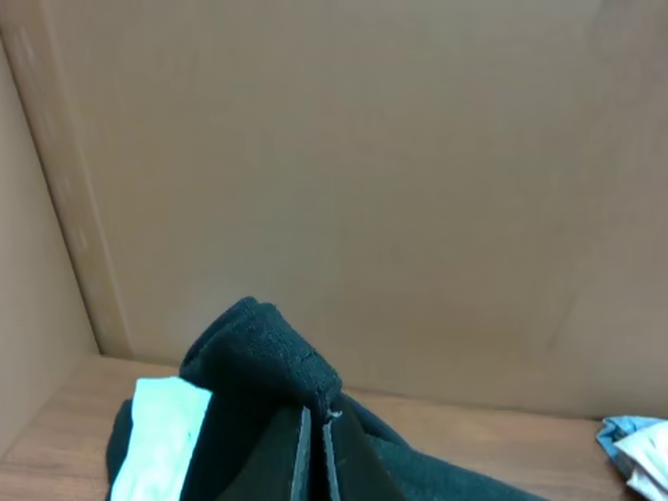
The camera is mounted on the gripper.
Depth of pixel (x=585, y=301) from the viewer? Around 753 mm.
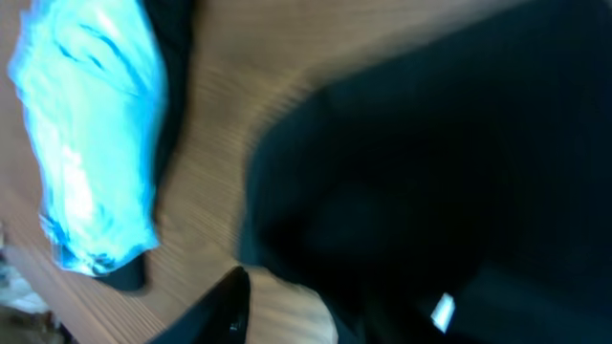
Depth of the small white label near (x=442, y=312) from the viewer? Around 192 mm.
